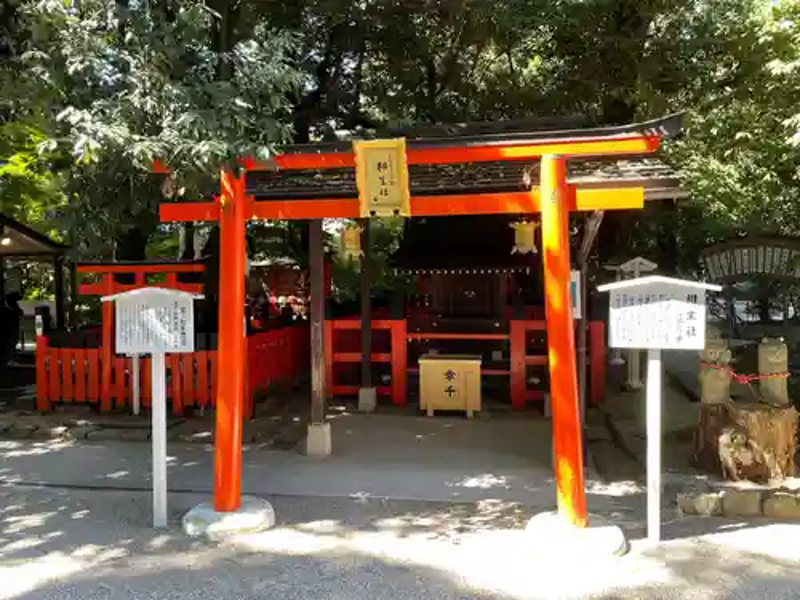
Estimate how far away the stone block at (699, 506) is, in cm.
567.6
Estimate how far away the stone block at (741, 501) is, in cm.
561.3
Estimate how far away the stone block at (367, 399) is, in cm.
985.9
